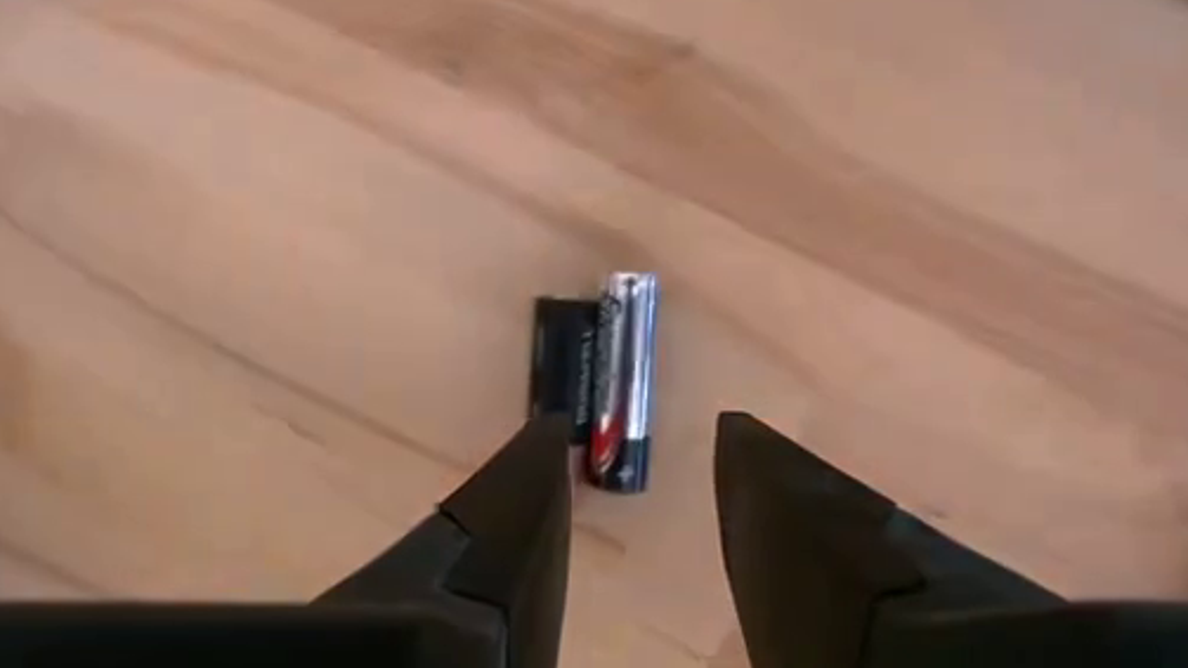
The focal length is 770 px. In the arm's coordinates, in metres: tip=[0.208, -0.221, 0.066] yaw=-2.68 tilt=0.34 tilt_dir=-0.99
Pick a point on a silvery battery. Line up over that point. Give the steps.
Silvery battery: at (622, 383)
Where the gripper would land: (624, 400)
Offset right in the picture ≈ 0.000 m
Offset up in the picture ≈ 0.004 m
Picture right, in the arm's axes = (cos(yaw), sin(yaw)) = (cos(-2.68), sin(-2.68)) = (-0.895, -0.445)
Picture up, in the arm's axes = (-sin(yaw), cos(yaw)) = (0.445, -0.895)
Move = offset right * picture right + offset up * picture up = 0.000 * (-0.895, -0.445) + 0.004 * (0.445, -0.895) = (0.002, -0.004) m
Target = tip + move = (0.208, -0.221) + (0.002, -0.004) = (0.210, -0.225) m
Distance to move = sqrt(0.002^2 + (-0.004)^2) = 0.004 m
Already lined up (within 0.02 m)? 0.004 < 0.02, so yes
